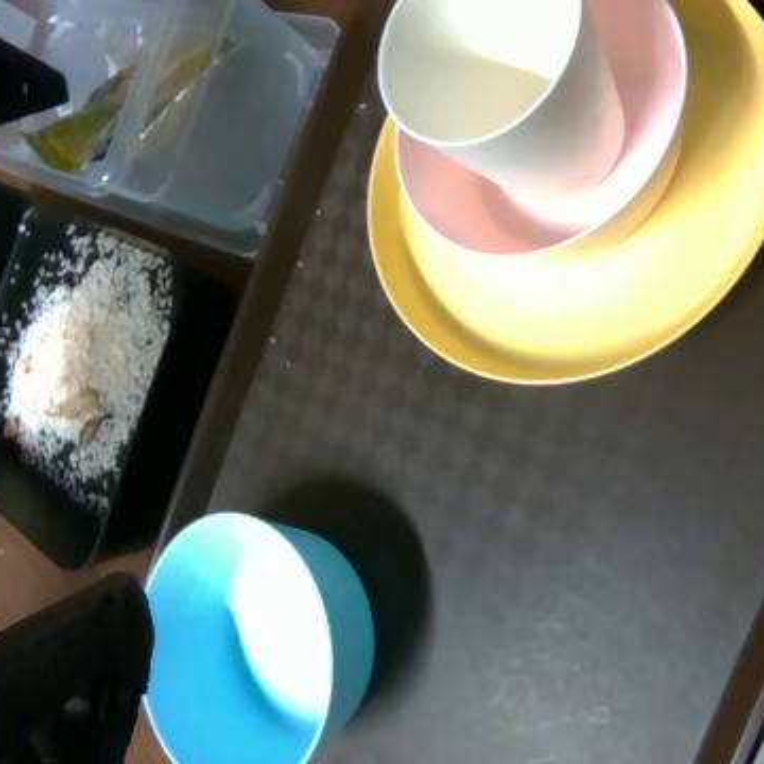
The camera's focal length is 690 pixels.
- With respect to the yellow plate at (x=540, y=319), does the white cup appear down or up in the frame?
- up
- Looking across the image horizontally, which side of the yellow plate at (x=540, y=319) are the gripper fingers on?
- left
